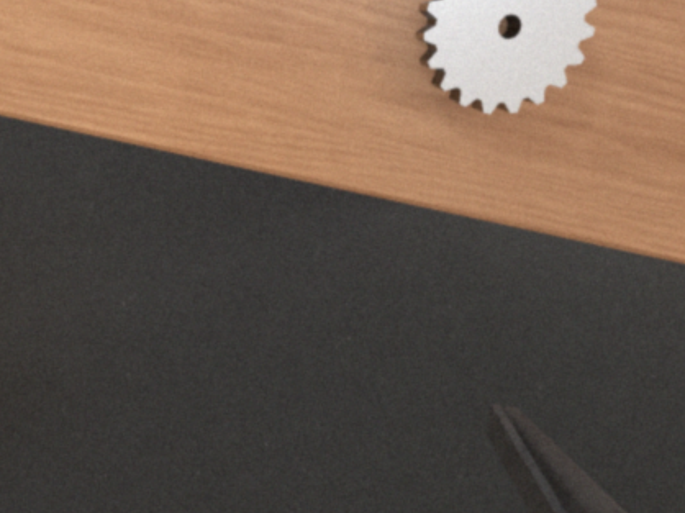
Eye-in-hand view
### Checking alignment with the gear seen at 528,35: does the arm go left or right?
right

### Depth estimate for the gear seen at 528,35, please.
about 0.211 m

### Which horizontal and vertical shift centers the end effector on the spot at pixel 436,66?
right by 0.058 m / up by 0.064 m

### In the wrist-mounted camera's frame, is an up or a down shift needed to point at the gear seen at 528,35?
up

